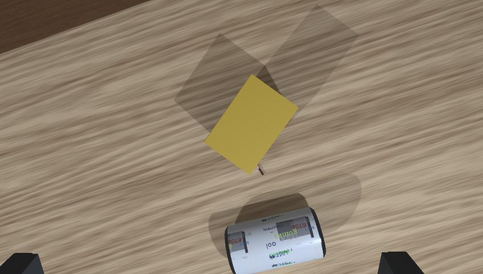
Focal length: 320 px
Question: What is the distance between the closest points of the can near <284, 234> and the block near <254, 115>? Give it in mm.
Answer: 73

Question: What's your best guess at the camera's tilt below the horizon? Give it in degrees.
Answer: 85

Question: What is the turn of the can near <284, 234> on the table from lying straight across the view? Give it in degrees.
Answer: 14

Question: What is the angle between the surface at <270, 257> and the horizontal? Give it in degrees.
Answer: 10

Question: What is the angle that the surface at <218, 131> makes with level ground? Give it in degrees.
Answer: 0

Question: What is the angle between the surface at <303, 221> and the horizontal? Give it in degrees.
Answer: 51

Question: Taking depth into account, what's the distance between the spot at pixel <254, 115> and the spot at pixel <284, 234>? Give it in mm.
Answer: 156

